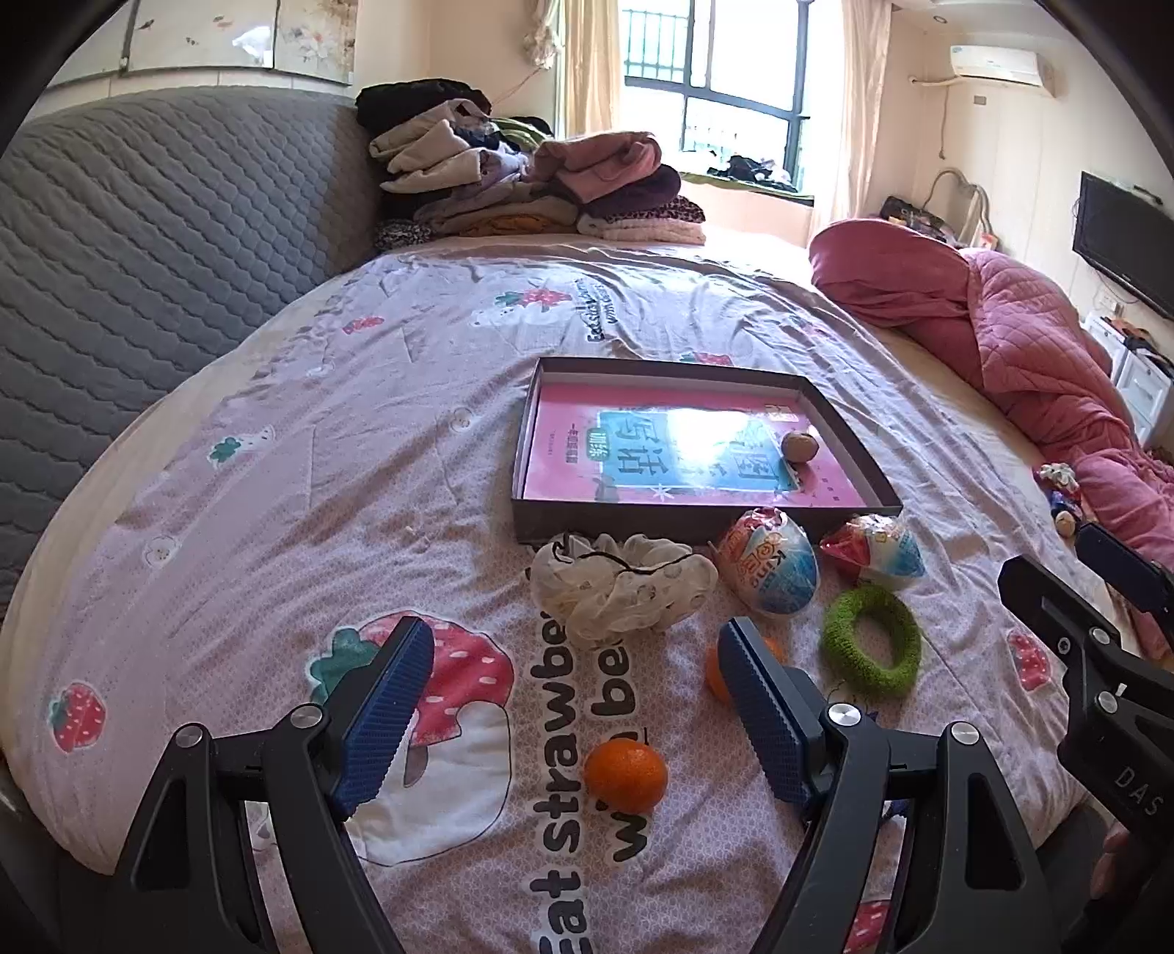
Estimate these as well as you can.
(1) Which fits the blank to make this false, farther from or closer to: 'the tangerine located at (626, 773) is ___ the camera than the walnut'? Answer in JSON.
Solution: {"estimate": "farther from"}
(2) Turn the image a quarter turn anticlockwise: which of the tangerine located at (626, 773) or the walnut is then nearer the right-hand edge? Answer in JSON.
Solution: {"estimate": "the tangerine"}
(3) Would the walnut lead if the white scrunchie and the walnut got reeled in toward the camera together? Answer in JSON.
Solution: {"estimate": "no"}
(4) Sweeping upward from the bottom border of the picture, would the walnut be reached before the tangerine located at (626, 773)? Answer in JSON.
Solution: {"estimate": "no"}
